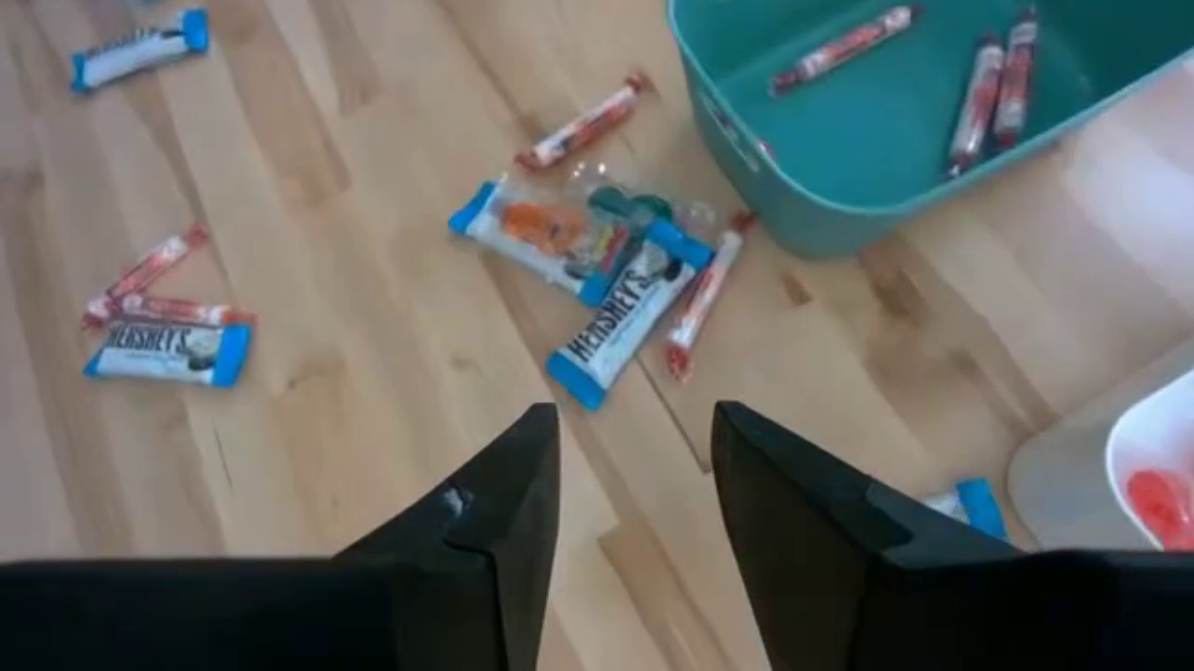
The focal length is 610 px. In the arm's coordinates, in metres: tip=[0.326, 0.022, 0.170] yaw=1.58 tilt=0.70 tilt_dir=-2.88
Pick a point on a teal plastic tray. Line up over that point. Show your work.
Teal plastic tray: at (855, 131)
Going straight down, the gripper lands at: (698, 489)
Error right in the image ~ 0.088 m
Error up in the image ~ 0.174 m
Image right, in the arm's axes = (cos(yaw), sin(yaw)) = (cos(1.58), sin(1.58)) = (-0.009, 1.000)
Image up, in the arm's axes = (-sin(yaw), cos(yaw)) = (-1.000, -0.009)
Move = error right * image right + error up * image up = 0.088 * (-0.009, 1.000) + 0.174 * (-1.000, -0.009) = (-0.175, 0.086) m
Target = tip + move = (0.326, 0.022) + (-0.175, 0.086) = (0.151, 0.108) m
Length of the move = sqrt((-0.175)**2 + 0.086**2) = 0.195 m
Lined up already (within 0.02 m)? 0.195 >= 0.02, so no
